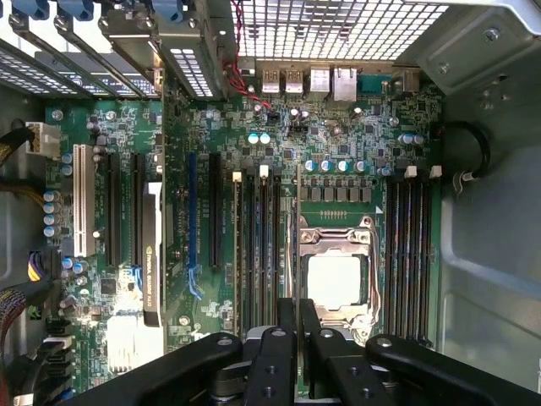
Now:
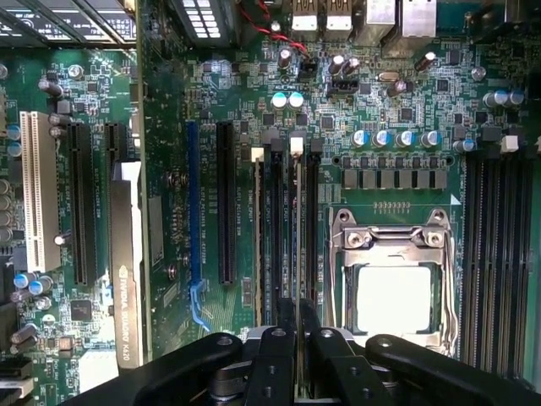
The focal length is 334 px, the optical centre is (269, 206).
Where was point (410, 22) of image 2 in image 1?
[339, 91]
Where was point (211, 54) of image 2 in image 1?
[206, 105]
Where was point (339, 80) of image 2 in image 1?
[295, 125]
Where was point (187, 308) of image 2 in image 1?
[186, 282]
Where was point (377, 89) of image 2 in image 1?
[323, 131]
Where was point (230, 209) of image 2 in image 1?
[218, 214]
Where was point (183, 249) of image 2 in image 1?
[184, 240]
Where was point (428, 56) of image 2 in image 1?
[356, 110]
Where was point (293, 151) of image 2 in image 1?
[262, 175]
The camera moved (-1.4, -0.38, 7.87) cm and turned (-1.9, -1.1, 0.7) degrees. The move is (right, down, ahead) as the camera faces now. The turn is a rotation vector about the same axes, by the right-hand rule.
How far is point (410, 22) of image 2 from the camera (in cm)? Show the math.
Same point in image 1: (339, 91)
Lens distortion: small
With the camera's turn undone = (339, 91) rotated by (1.9, 1.1, -0.7) degrees = (345, 77)
Parallax in x = 345 - 410 = -65 px
Pixels from centre = 345 - 269 = 76 px
Depth = (focal length * move right - pixels from centre * move ahead) / parallax = (334 * (-1.4) - 76 * 7.87) / (-65) = (-467.6 - 598.12) / (-65) = -1065.72 / (-65) = 16.4 cm
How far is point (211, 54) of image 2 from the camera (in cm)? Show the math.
Same point in image 1: (206, 105)
Lens distortion: small
With the camera's turn undone = (206, 105) rotated by (1.9, 1.1, -0.7) degrees = (211, 94)
Parallax in y = 94 - 54 = 40 px
Pixels from centre = 94 - 206 = -112 px
Depth = (focal length * move down - pixels from centre * move ahead) / parallax = (334 * (-0.38) - (-112) * 7.87) / 40 = (-126.92 - (-881.44)) / 40 = 754.52 / 40 = 18.9 cm
